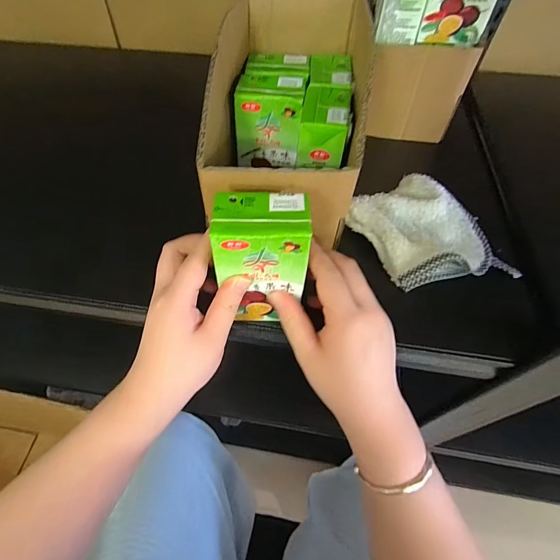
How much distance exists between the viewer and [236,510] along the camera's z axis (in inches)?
20.90

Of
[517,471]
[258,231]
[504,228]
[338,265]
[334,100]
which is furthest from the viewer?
[517,471]

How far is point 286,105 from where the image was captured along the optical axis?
30.4 cm

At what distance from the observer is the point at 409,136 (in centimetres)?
43.8

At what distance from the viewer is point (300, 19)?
1.073 ft

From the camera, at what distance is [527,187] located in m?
0.720

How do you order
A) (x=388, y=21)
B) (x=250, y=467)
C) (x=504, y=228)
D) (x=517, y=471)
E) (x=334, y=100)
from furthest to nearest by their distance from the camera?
(x=250, y=467) → (x=517, y=471) → (x=504, y=228) → (x=388, y=21) → (x=334, y=100)

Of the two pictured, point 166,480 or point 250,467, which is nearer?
point 166,480

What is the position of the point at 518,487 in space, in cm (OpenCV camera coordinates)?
(70.0, 60.8, 110.0)

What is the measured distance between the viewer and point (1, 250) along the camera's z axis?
24.01 inches

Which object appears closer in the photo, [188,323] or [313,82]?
[188,323]

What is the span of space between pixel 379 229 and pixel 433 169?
0.656 meters

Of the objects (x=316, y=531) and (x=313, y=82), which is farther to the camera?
(x=316, y=531)

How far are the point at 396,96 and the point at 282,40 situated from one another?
0.487ft

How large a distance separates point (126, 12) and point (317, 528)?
86.4 cm

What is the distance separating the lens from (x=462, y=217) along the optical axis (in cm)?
33.8

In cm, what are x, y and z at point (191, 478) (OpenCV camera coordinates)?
(-12.1, 27.0, 48.1)

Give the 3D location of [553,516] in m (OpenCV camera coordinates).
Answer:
(0.942, 0.813, 1.301)

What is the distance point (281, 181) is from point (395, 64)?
239 mm

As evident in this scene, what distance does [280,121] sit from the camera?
319 mm

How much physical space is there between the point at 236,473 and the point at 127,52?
2.518 feet

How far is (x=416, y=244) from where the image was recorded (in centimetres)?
30.2

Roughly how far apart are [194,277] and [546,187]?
75.2cm
